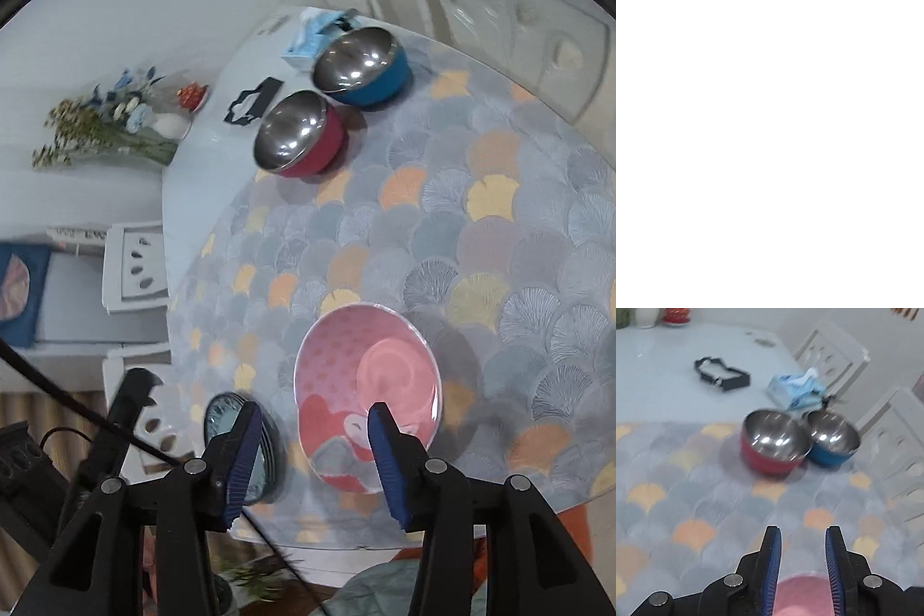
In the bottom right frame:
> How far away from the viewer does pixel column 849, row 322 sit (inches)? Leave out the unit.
42.1
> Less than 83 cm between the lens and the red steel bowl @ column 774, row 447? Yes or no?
yes
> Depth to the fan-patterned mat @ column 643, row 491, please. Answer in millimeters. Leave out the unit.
330
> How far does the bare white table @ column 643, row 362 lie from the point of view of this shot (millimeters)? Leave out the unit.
585
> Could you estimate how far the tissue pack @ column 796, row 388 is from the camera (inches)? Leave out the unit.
23.1
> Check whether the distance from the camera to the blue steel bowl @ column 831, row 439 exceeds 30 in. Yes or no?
no
